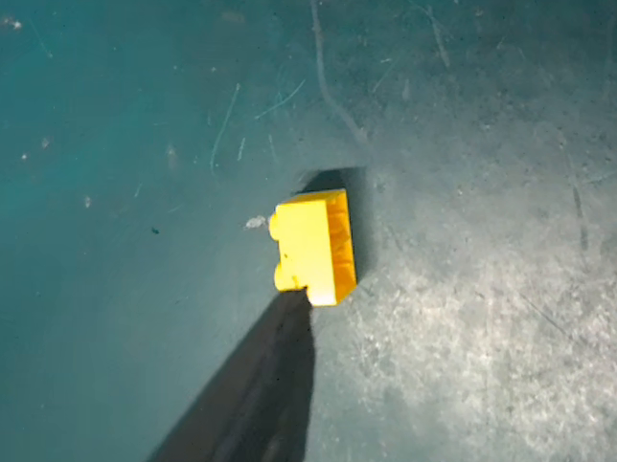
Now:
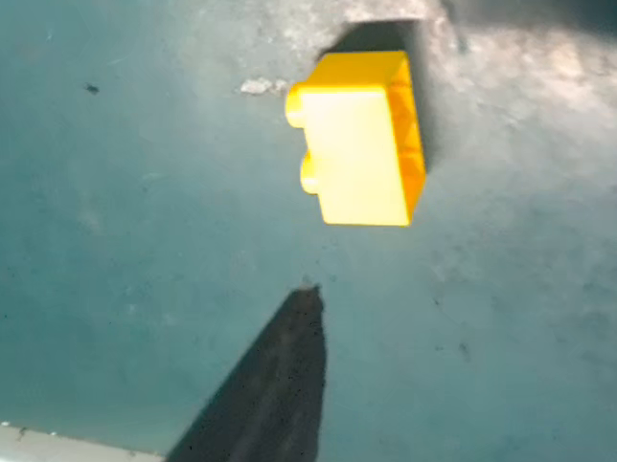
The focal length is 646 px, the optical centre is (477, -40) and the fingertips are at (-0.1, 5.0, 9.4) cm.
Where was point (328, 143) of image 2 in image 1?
[291, 247]
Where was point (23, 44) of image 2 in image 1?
[118, 201]
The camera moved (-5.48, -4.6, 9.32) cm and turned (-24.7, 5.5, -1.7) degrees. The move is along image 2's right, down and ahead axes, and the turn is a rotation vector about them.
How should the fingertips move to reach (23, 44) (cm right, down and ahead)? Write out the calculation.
In image 1: (118, 201)
Lens distortion: small, but non-square pixels can throw off triangulation
Depth by eye ~ 15.9 cm
Right of the camera = (x - centre x) * depth / focal length = (23 - 477) * 15.9 / 646 = -11.2 cm
Down from the camera = (y - centre y) * depth / focal length = (44 - (-40)) * 15.9 / 646 = 2.1 cm
From the fingertips = (right, down, depth) - fingertips = (-11.2, 2.1, 15.9) - (-0.1, 5.0, 9.4) = (-11.1, -2.9, 6.5) cm
Would closing now pinch that exact spot? no
